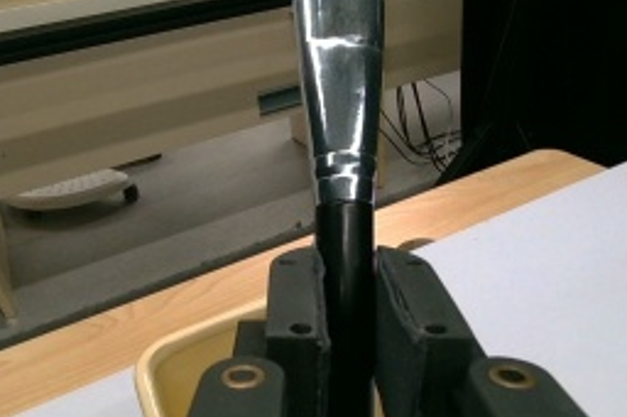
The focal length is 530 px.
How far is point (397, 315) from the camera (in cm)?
8.3
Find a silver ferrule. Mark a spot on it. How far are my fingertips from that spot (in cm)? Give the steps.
Where the fingertips would meet: pixel (337, 297), depth ≈ 11.4 cm
Silver ferrule: pixel (339, 28), depth ≈ 9.4 cm
Forward = object depth - fingertip depth = 9.4 - 11.4 = -2.0 cm
Right of the fingertips ≈ -0.1 cm
Down from the fingertips ≈ -4.9 cm
Total distance = √(forward² + right² + down²) = √((-2.0)² + (-0.1)² + (-4.9)²) = 5.3 cm
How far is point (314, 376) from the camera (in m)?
0.08
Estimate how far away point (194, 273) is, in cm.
153.0
